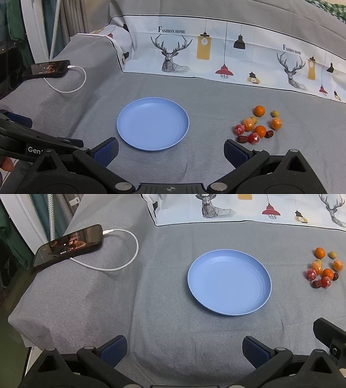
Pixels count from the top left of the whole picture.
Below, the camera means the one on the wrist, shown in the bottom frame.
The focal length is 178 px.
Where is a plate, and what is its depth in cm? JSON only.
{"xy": [229, 282], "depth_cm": 41.1}
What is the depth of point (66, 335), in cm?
20.7
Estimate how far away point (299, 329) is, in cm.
32.5
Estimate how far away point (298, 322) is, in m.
0.333
